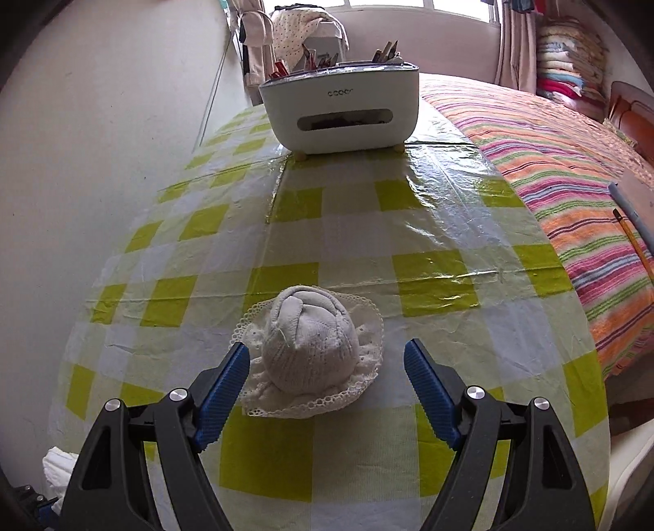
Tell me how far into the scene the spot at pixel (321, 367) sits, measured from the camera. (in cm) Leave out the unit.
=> 10.9
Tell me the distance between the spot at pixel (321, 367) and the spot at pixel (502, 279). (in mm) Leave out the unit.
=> 151
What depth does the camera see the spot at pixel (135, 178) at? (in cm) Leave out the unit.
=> 50.1
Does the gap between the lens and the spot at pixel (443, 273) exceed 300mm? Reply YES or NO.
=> NO
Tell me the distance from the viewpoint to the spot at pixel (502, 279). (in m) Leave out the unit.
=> 0.159
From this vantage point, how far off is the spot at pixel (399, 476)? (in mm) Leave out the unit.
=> 97
